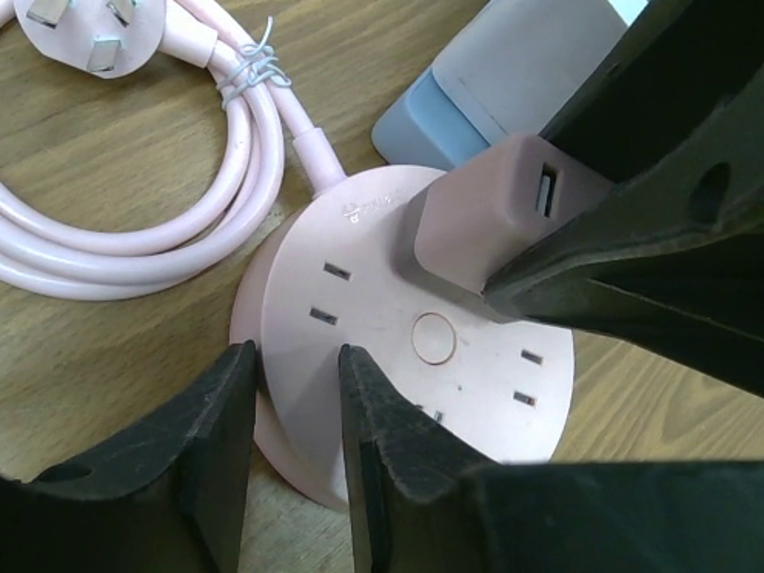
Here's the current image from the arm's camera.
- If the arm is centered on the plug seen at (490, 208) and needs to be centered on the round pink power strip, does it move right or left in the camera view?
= left
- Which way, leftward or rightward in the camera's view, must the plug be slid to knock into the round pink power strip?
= leftward
